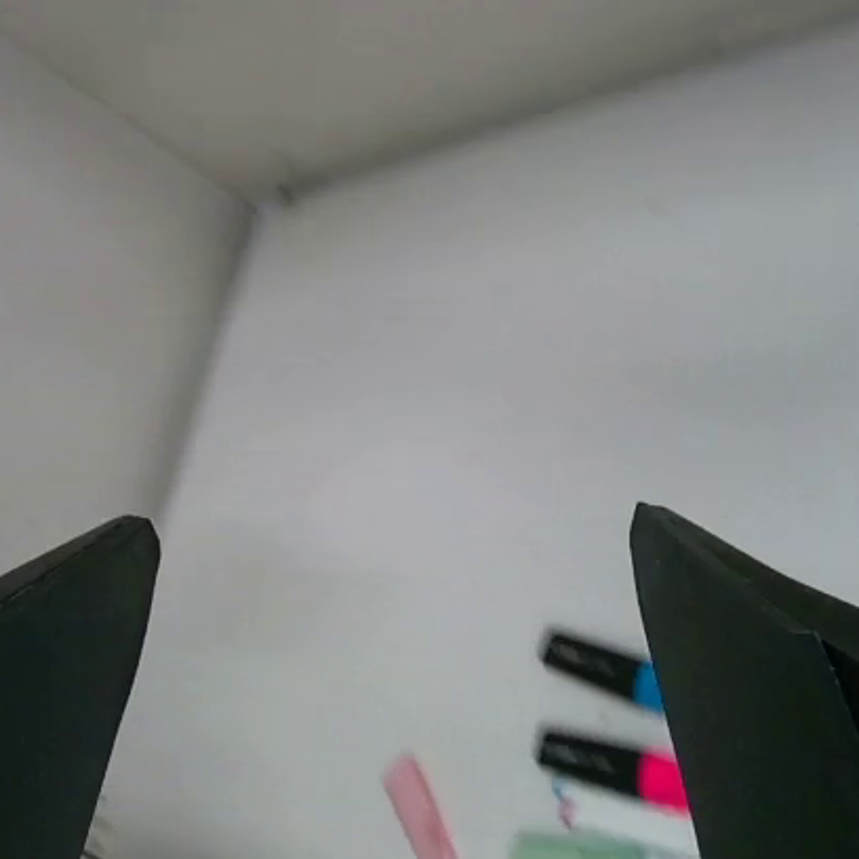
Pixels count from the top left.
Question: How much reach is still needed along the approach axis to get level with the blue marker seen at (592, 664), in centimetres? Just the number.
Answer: 13.7

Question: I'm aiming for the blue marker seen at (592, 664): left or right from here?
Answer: right

